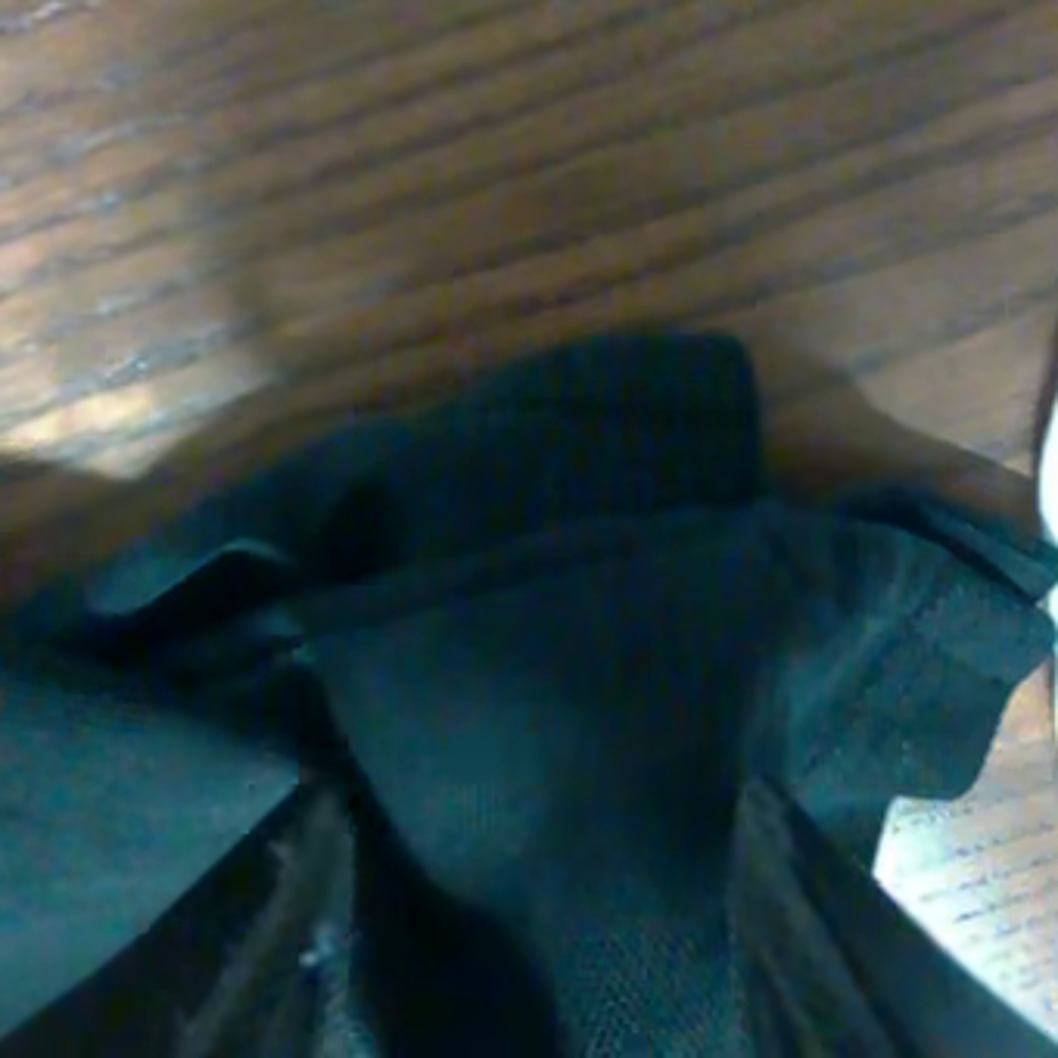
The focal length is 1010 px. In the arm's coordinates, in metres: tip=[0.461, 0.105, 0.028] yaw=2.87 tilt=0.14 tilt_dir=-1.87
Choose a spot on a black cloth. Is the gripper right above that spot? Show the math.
Black cloth: pixel (580, 655)
Where the gripper would land: (536, 828)
Error right in the picture: about 0.005 m
Error up in the picture: about 0.015 m
Picture right, in the arm's axes = (cos(yaw), sin(yaw)) = (cos(2.87), sin(2.87)) = (-0.963, 0.268)
Picture up, in the arm's axes = (-sin(yaw), cos(yaw)) = (-0.268, -0.963)
Move = error right * picture right + error up * picture up = 0.005 * (-0.963, 0.268) + 0.015 * (-0.268, -0.963) = (-0.009, -0.013) m
Goal = tip + move = (0.461, 0.105) + (-0.009, -0.013) = (0.452, 0.092) m
Distance to move = sqrt((-0.009)^2 + (-0.013)^2) = 0.016 m
Lined up (within 0.02 m)? 0.016 < 0.02, so yes
